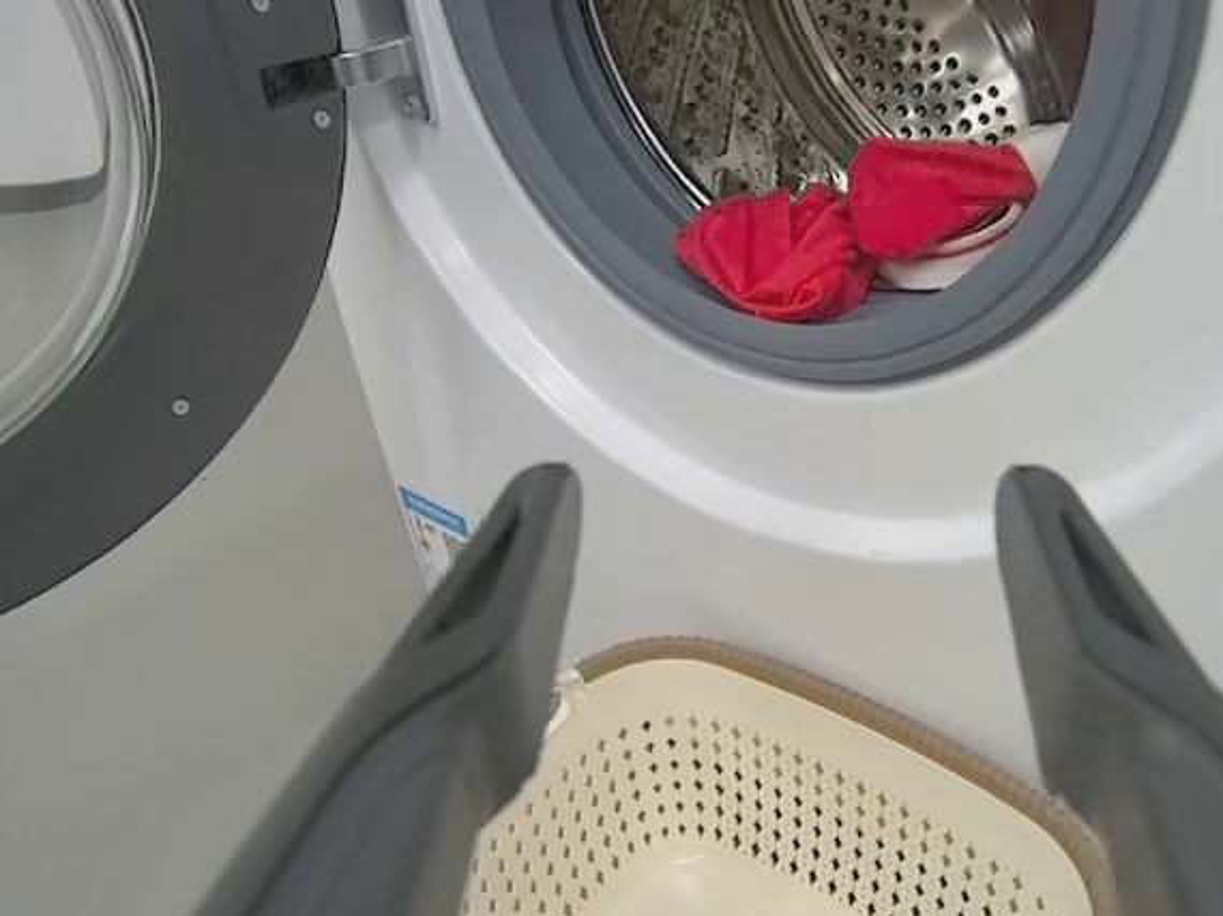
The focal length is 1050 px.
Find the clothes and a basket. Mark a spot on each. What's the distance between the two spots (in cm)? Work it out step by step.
Clothes: at (863, 217), depth ≈ 47.9 cm
Basket: at (831, 706), depth ≈ 49.8 cm
Offset across the image ≈ 23.1 cm
Depth offset = 49.8 - 47.9 = 1.9 cm
Straight-line distance = √(offset across the image² + depth offset²) = √(23.1² + 1.9²) = 23.2 cm
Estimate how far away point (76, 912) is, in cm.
56.3
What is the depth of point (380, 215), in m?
0.56
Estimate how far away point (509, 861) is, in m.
0.48
